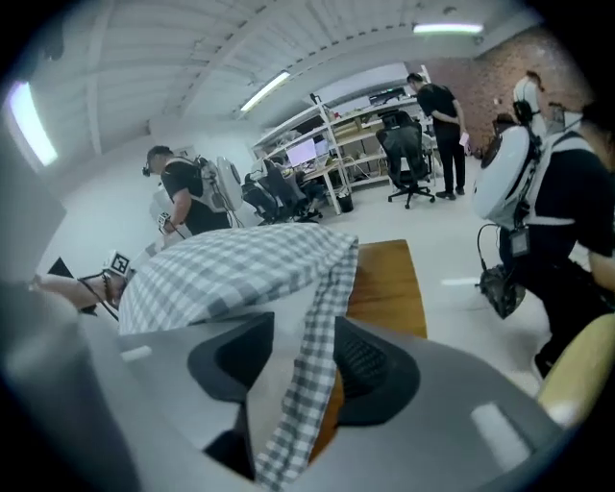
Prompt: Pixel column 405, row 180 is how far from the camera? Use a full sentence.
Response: Along the camera's viewing axis, pixel column 405, row 180 is 1.556 m out.

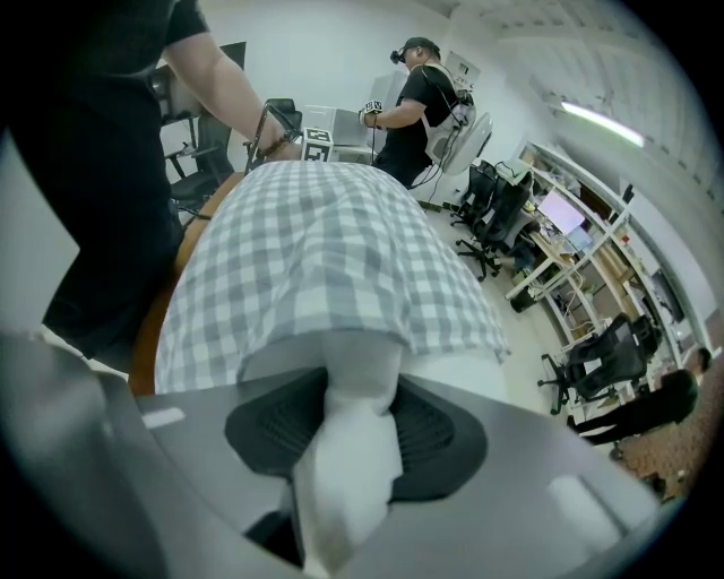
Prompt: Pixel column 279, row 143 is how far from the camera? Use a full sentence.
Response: Along the camera's viewing axis, pixel column 279, row 143 is 0.289 m out.

